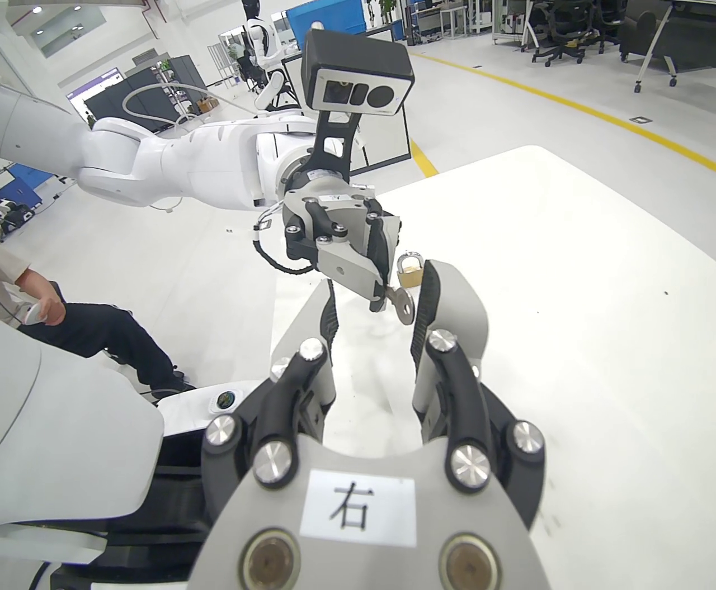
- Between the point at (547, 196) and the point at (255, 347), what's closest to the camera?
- the point at (547, 196)
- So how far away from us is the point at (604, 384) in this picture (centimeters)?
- 24.6 centimeters
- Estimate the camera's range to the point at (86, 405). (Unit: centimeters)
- 32.0 centimeters
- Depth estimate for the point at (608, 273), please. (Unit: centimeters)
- 32.0 centimeters
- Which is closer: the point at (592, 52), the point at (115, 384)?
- the point at (115, 384)
